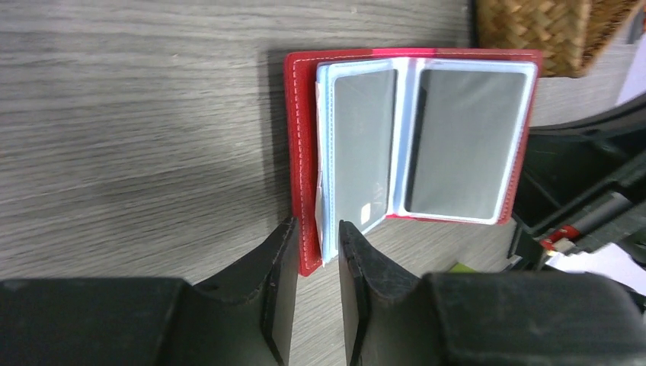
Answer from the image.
How far left/right must the TCP travel to sit in line with the woven brown divided tray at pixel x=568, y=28?
(A) left: 13.7 cm
(B) right: 13.7 cm
=> B
Need the left-right offset of the red card holder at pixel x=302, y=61 wrt the fingertips.
=> left: 0.5 cm
Along the gripper's forward direction, how far do the fingertips have left to the red card holder?
(A) 3.8 cm
(B) 1.2 cm
(C) 0.6 cm
(D) 2.1 cm
=> A
